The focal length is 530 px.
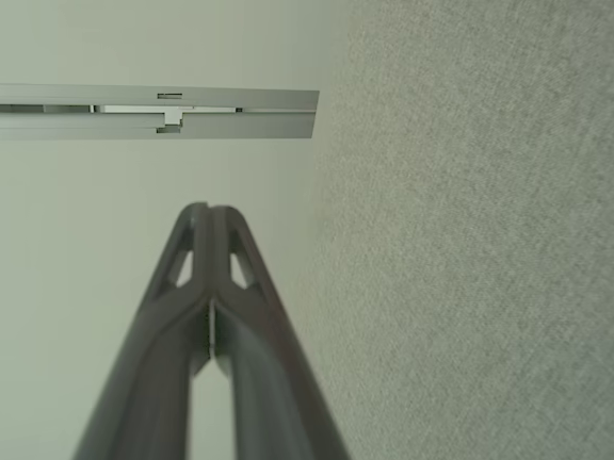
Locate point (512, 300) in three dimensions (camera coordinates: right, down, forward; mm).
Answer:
(71, 24, 207)

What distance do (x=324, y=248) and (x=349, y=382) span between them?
0.090 metres

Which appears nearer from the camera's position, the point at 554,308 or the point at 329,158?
the point at 554,308

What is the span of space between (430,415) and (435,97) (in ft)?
0.473

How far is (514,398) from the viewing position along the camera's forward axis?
0.692ft

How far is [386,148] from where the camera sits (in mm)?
292

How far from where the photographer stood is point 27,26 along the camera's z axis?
0.519 metres

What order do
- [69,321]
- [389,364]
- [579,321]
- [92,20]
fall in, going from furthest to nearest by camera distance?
[69,321], [92,20], [389,364], [579,321]

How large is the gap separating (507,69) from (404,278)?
0.380 ft

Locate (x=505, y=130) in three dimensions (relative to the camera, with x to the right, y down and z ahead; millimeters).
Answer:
(70, -36, 203)

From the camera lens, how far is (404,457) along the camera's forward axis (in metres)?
0.291

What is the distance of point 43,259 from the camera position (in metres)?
0.684

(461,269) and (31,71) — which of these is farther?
(31,71)

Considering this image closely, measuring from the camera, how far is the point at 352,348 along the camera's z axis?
1.151 ft

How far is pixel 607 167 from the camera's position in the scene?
0.543 feet

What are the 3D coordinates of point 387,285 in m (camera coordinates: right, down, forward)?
(0.041, 0.029, 0.299)

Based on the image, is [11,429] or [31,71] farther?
[11,429]

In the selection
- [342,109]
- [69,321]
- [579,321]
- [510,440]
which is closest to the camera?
[579,321]

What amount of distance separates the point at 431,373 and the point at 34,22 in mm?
524

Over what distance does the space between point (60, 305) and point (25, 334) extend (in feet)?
0.259

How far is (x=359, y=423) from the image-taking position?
1.137ft

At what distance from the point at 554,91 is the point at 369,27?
0.153 meters

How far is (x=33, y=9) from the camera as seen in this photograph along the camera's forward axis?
1.678ft
